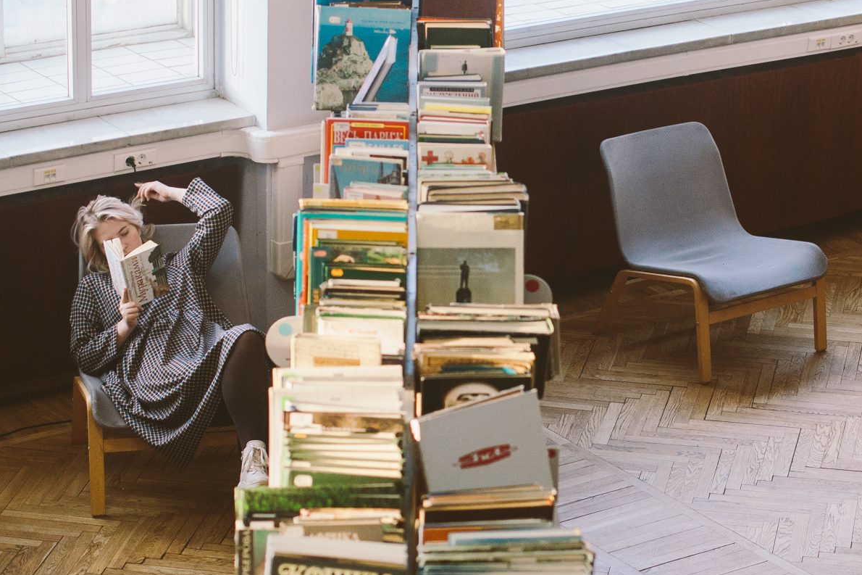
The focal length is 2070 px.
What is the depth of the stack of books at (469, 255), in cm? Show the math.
Opposite edges: (415, 255), (523, 255)
Real size ~ 24.5 cm
Size in pixels = 523 - 415 = 108 px
Depth = focal length * real size / size in pixels = 2070 * 24.5 / 108 = 469.6 cm
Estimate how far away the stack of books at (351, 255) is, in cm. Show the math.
Opposite edges: (386, 199), (387, 355)
Real size ~ 33.9 cm
Size in pixels = sqrt((387 - 386)**2 + (355 - 199)**2) = 156 px
Depth = focal length * real size / size in pixels = 2070 * 33.9 / 156 = 449.8 cm
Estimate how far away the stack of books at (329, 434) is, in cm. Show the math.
Opposite edges: (270, 427), (405, 427)
Real size ~ 24.3 cm
Size in pixels = 405 - 270 = 135 px
Depth = focal length * real size / size in pixels = 2070 * 24.3 / 135 = 372.6 cm
